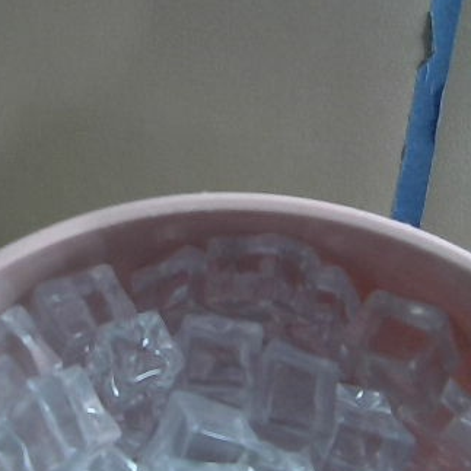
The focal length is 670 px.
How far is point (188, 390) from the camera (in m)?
0.179
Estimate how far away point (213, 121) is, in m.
0.235
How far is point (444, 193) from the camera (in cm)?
23.0
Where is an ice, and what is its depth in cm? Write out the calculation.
Pixel: (222, 346)
Edges: (207, 395), (224, 316)
Size in the image = √((224 − 207)² + (395 − 316)²) = 81 px
Real size ≈ 2.1 cm
Distance from the camera = focal length × real size / size in the image = 670 × 2.1 / 81 = 17.4 cm
